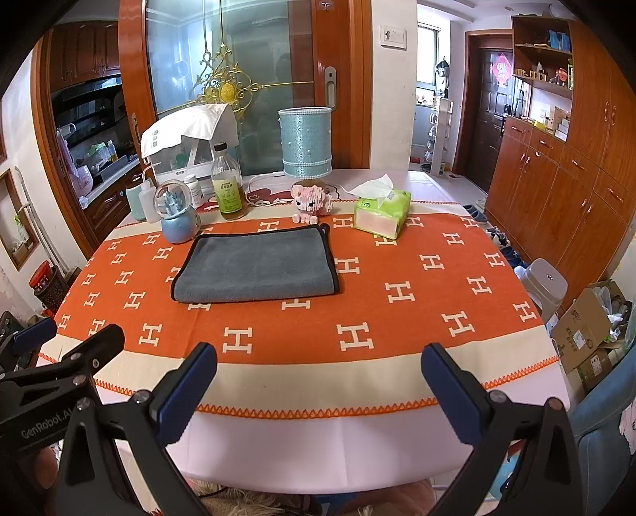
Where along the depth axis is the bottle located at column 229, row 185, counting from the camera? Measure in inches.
20.3 inches, roughly.
